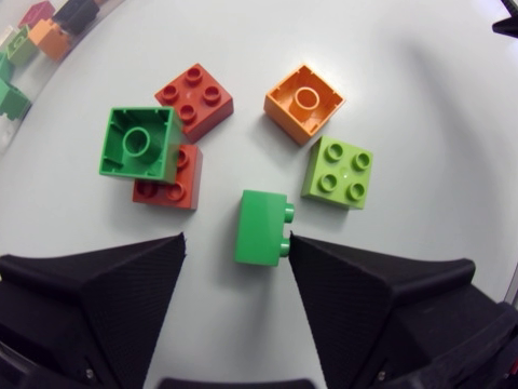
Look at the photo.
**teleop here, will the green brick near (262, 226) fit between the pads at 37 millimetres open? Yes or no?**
yes

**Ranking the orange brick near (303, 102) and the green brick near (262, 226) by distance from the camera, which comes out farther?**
the orange brick

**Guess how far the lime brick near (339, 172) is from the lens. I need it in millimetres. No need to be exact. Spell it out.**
one hundred seventeen millimetres

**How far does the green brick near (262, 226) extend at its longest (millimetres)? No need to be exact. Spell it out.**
thirty-two millimetres

